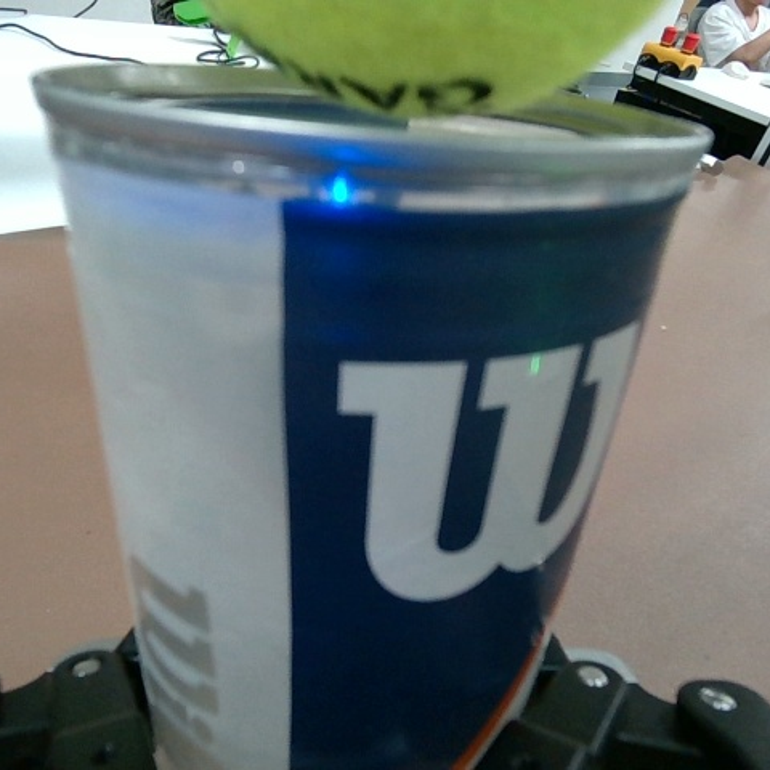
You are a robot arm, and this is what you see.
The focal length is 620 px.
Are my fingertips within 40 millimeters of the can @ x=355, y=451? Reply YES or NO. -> NO
